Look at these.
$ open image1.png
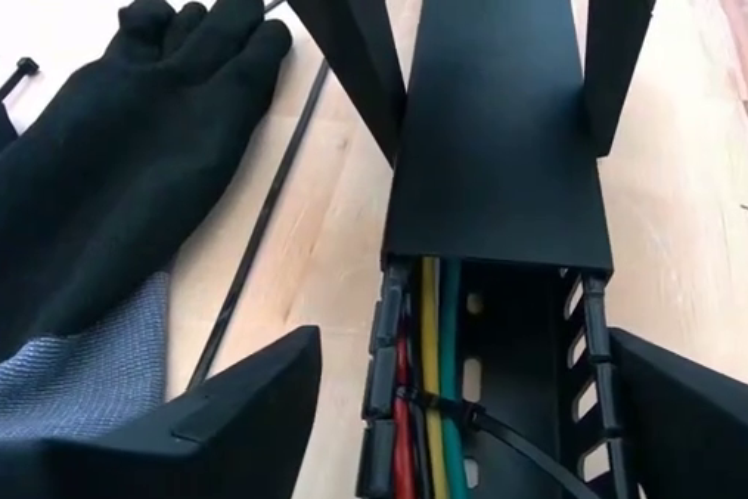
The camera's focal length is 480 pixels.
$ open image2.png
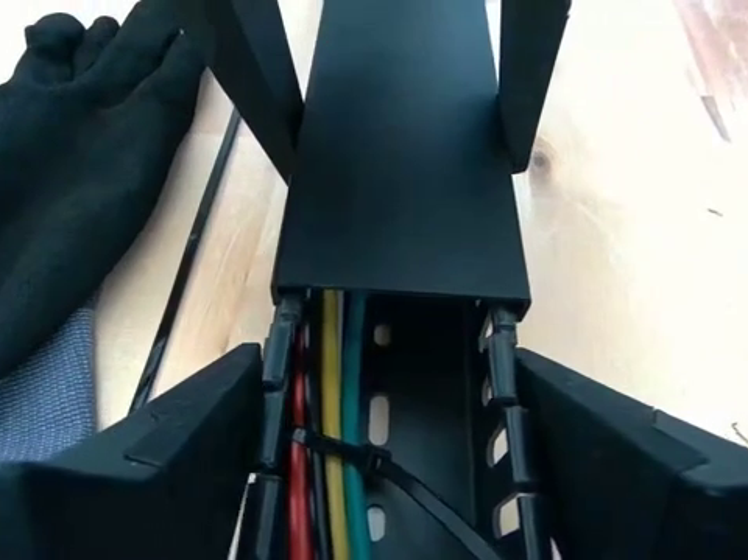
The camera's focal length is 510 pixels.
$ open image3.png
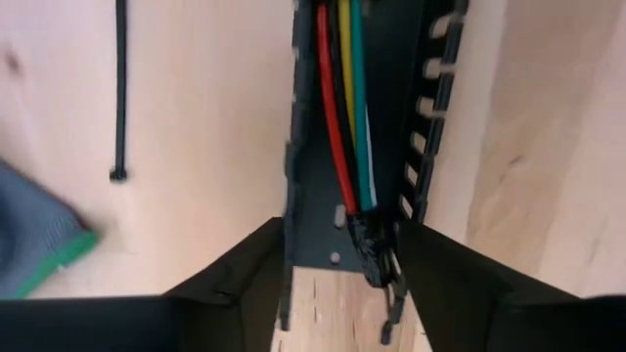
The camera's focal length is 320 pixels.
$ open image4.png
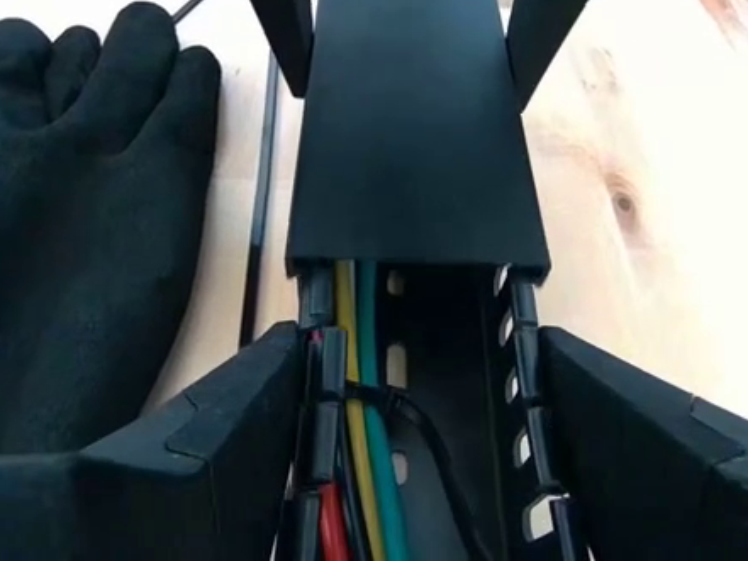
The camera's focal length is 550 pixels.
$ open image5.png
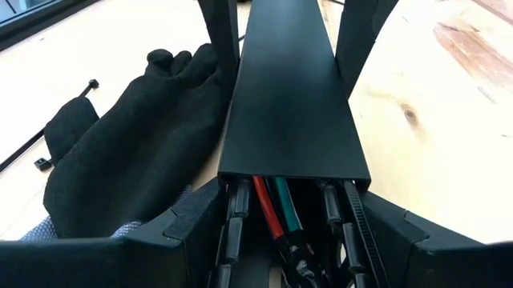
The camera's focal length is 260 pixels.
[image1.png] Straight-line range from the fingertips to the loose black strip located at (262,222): 9 centimeters.
